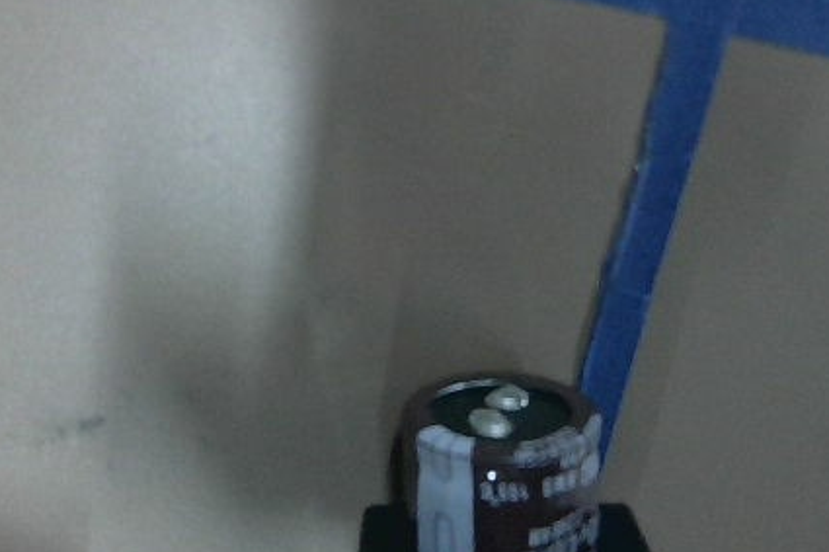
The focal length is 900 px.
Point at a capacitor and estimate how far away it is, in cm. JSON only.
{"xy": [500, 449], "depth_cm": 12.9}
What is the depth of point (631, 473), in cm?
16.0
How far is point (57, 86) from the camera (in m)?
0.141
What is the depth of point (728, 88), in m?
0.144
